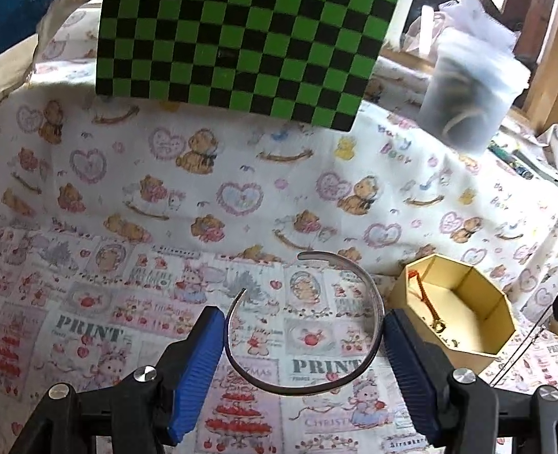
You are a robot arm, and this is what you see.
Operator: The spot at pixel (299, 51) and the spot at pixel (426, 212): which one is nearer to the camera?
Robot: Checking the spot at pixel (299, 51) against the spot at pixel (426, 212), the one with less depth is the spot at pixel (299, 51).
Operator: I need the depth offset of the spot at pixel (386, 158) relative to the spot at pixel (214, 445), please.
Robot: From the camera, the spot at pixel (386, 158) is more distant than the spot at pixel (214, 445) by 8.2 cm.
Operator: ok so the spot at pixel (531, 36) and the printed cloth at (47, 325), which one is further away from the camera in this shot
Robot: When the spot at pixel (531, 36) and the printed cloth at (47, 325) are compared by camera distance, the farther is the spot at pixel (531, 36).
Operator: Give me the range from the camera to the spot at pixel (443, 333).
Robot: Along the camera's viewing axis, the spot at pixel (443, 333) is 25.0 cm out.
